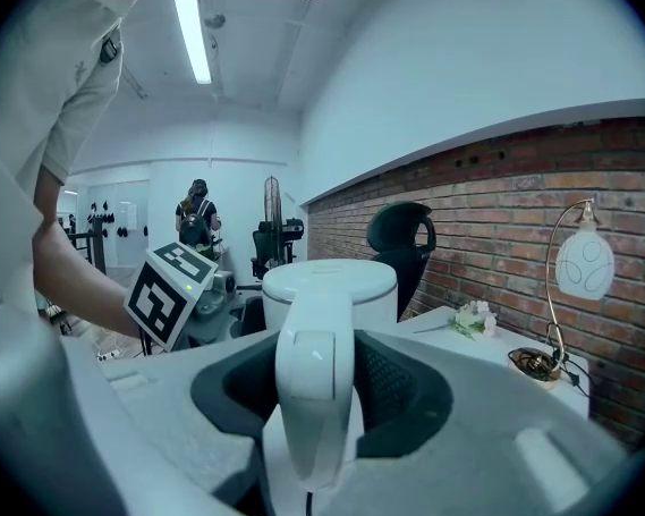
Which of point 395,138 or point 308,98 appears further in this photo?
point 308,98

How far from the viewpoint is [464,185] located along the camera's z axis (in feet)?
1.81

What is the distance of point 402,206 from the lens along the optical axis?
0.49 m

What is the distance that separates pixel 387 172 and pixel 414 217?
24.55 inches

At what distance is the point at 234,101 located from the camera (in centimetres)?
185.9

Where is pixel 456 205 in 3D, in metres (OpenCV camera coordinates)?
(0.564, -0.216, 0.599)

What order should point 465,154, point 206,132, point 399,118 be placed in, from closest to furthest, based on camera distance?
point 465,154, point 399,118, point 206,132

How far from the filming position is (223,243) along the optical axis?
2.30 m

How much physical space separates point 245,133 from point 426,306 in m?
2.92

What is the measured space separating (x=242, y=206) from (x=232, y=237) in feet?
1.50

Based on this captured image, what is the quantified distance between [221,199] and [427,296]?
102.83 inches

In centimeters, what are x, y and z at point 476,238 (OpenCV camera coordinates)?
(59.5, -7.0, 53.0)

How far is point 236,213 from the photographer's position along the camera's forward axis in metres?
2.28

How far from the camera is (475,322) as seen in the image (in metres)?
0.42

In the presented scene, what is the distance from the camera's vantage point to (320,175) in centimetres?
169.3

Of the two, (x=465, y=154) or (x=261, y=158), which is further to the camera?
(x=261, y=158)

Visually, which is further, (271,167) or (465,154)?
(271,167)

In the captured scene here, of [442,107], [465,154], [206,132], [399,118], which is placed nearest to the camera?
[442,107]

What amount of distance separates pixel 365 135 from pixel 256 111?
2150 millimetres

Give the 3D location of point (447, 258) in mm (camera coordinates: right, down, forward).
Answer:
(547, 4, 659)

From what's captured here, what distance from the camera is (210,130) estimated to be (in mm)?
1882

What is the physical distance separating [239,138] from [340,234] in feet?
6.79

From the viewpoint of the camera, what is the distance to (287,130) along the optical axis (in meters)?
2.20
